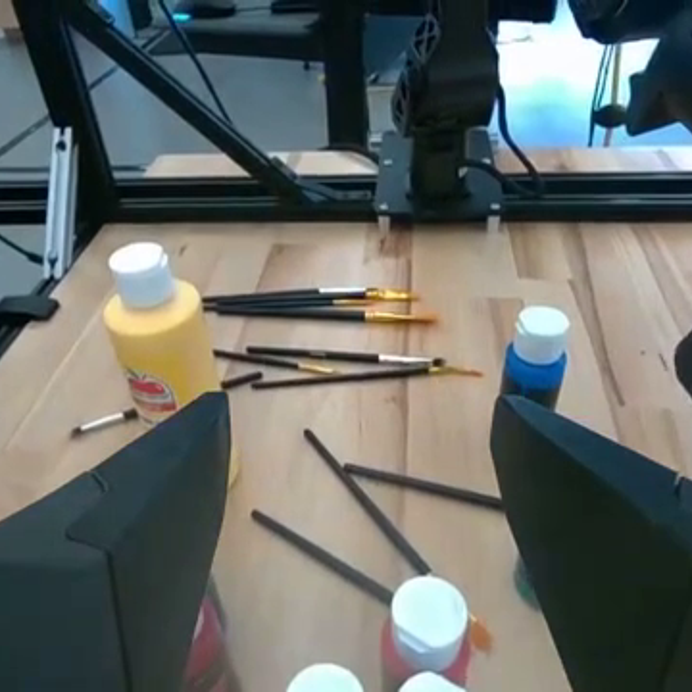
Input: Say how far the white cap @ (139,268) is from the yellow bottle @ (152,310). A rough figure will do.
Output: 2 centimetres
Input: Determine whether the white cap @ (139,268) is narrower than 4.4 centimetres.
Output: yes
